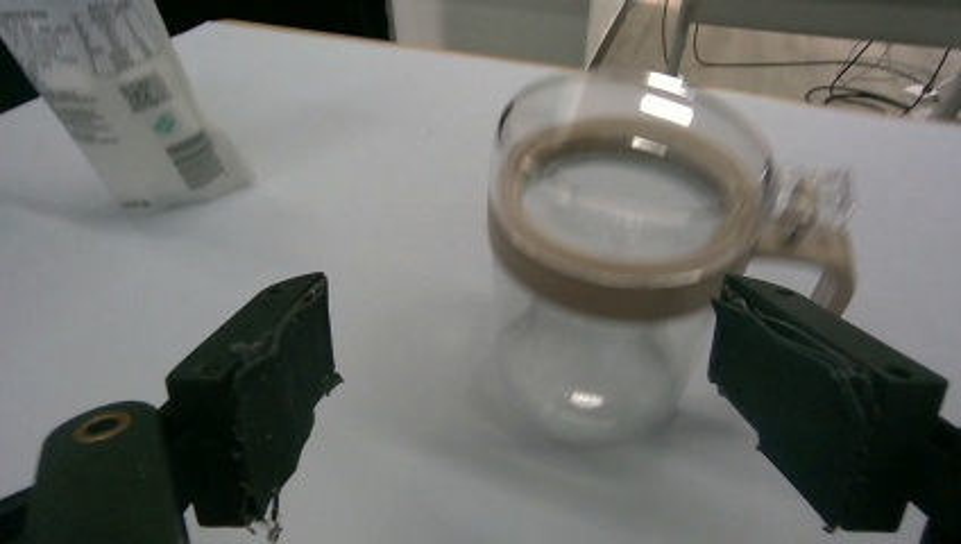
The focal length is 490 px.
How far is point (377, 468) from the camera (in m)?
0.186
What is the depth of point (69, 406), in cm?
21.0
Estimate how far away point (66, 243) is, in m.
0.284
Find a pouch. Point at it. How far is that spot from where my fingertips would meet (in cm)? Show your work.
Where the fingertips would meet: pixel (518, 309), depth ≈ 11.2 cm
Pouch: pixel (123, 103), depth ≈ 24.8 cm
Forward = object depth - fingertip depth = 24.8 - 11.2 = 13.6 cm
Right of the fingertips ≈ -19.0 cm
Down from the fingertips ≈ -9.5 cm
Total distance = sqrt(forward^2 + right^2 + down^2) = sqrt(13.6^2 + (-19.0)^2 + (-9.5)^2) = 25.2 cm
